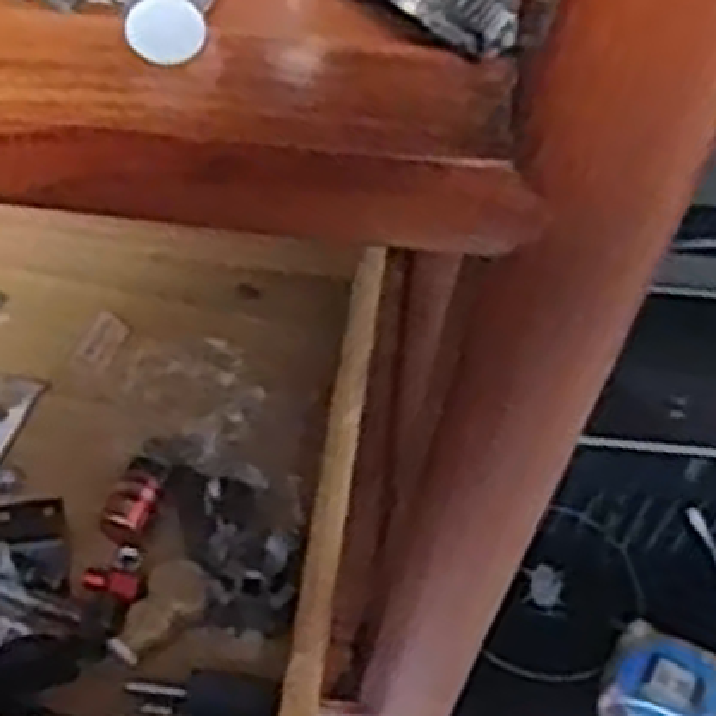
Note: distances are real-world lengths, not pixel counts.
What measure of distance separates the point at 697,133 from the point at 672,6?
2.9 cm

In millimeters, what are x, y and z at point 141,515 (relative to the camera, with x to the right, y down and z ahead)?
(-77, 56, 471)

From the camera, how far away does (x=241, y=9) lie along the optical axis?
0.962 ft

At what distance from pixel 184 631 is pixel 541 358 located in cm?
21.0

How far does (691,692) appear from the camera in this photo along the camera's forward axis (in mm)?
828

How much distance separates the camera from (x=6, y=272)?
0.535 metres

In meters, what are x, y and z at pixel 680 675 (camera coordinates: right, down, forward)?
(0.194, 0.193, 0.830)

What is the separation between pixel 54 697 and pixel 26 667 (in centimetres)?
1.4

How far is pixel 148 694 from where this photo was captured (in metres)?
0.439

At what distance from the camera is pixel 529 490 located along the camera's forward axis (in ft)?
1.118

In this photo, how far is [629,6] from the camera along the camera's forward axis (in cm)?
22.0

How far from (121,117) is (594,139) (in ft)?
0.279

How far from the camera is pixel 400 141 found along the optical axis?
253 mm

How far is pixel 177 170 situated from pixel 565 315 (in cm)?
8.6

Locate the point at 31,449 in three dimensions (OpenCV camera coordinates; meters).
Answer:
(-0.123, 0.034, 0.497)

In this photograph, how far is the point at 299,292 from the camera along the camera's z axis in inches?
21.79

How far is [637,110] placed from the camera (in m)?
0.237

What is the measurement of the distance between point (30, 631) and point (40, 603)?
11 millimetres
